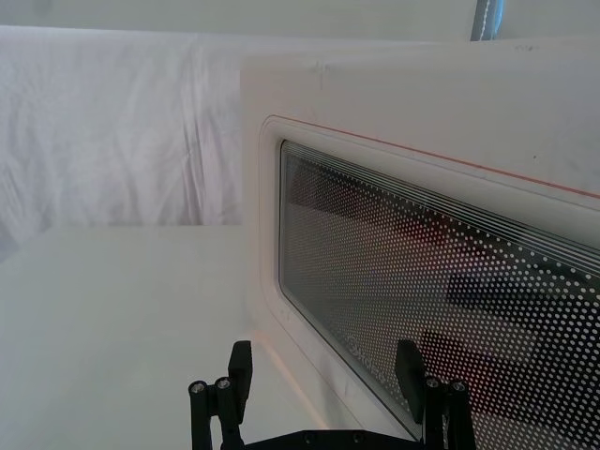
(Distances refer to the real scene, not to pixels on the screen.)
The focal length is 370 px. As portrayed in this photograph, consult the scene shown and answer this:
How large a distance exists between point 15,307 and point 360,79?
17.57 inches

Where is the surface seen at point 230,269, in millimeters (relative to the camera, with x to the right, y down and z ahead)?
(-97, 59, 499)

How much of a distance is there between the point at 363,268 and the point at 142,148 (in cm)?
55.0

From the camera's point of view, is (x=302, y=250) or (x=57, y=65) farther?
(x=57, y=65)

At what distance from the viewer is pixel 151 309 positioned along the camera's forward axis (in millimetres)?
415

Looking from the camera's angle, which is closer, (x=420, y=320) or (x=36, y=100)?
(x=420, y=320)

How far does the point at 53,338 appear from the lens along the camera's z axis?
0.367 metres

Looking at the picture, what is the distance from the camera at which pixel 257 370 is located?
337 millimetres

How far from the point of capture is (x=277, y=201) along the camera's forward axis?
0.293 meters

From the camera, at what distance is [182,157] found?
2.154 feet

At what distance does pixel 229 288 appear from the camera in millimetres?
458

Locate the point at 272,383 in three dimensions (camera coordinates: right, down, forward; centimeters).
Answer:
(-2.6, 13.8, 32.4)

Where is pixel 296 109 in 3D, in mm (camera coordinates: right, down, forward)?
(-4, -73, 233)

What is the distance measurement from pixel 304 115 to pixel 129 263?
1.258 feet

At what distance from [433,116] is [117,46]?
608mm

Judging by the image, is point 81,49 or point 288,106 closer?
point 288,106

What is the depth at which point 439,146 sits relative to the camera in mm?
149

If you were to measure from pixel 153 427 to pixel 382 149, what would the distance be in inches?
10.45

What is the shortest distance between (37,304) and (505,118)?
486 millimetres

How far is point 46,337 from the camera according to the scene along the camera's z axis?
1.207 ft

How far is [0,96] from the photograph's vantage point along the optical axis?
0.591 meters

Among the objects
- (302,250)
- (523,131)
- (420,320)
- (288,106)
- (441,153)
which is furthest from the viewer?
(302,250)

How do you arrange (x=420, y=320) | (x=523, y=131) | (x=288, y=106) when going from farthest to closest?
(x=288, y=106) → (x=420, y=320) → (x=523, y=131)
